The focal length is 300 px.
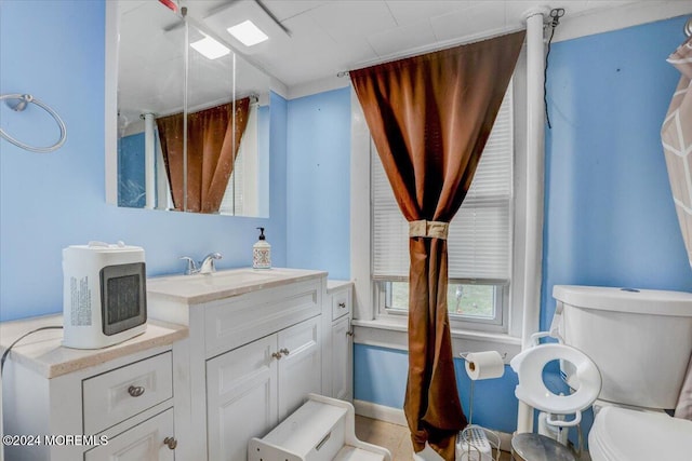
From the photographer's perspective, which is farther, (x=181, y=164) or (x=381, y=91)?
(x=381, y=91)

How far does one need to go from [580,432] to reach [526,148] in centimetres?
129

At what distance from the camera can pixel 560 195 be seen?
1.49 meters

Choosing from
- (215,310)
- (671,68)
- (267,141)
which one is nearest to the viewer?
(215,310)

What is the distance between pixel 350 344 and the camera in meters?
1.94

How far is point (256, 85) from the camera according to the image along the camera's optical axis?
6.18 feet

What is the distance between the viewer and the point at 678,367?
1.14 metres

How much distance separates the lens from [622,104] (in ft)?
4.58

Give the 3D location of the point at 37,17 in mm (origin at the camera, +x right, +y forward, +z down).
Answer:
(-1050, 1025, -724)

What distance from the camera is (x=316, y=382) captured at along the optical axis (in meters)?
1.60

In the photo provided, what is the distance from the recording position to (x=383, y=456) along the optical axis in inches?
52.9

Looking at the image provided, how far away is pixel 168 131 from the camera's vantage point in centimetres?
141

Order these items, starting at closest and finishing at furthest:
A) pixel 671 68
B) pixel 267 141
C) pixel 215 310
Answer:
pixel 215 310
pixel 671 68
pixel 267 141

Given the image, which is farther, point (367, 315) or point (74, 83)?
point (367, 315)

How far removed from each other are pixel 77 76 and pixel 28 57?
0.43ft

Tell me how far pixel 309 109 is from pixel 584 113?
5.19 feet

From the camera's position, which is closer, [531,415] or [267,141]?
[531,415]

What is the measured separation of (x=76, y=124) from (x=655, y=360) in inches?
93.1

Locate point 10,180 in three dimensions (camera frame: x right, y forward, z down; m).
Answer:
(-1.08, 0.97, -0.16)

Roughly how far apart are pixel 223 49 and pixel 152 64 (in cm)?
45

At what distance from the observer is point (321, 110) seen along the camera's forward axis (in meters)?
2.07

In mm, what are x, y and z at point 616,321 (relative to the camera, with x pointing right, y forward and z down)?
(1079, 1201, 362)

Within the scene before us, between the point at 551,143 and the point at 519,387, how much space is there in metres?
1.16
